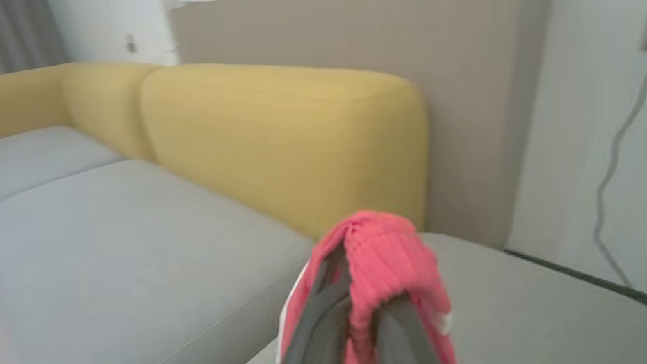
Which would the camera see as farther away: point 134,123 or point 308,12? Reply in plain English. -> Checking point 134,123 against point 308,12, the farther from the camera turns out to be point 134,123.
Which would the camera see as farther away: point 124,53 or point 526,280? Reply in plain English. -> Checking point 124,53 against point 526,280, the farther from the camera turns out to be point 124,53.
Please report the distance between the lens and point 548,225. [cm] Reply in plain English. -> From where the picture was taken, point 548,225 is about 96.1 centimeters away.
Measure how far point 134,123 and point 526,280 are from each other. [cm] Reply in plain English. -> Measured in 3D, the distance from point 134,123 to point 526,280 is 155.8 centimeters.
Q: distance between point 147,213 and point 450,163? [cm] Reply in plain English. -> Straight-line distance, point 147,213 to point 450,163: 82.5 centimeters.
Please give distance of point 308,12 from point 124,53. [cm] Reply in plain English. -> A string stretched from point 308,12 to point 124,53 would measure 161.1 centimeters.
Check: point 450,163 nearer than 200 centimeters to camera? (yes/no) -> Yes
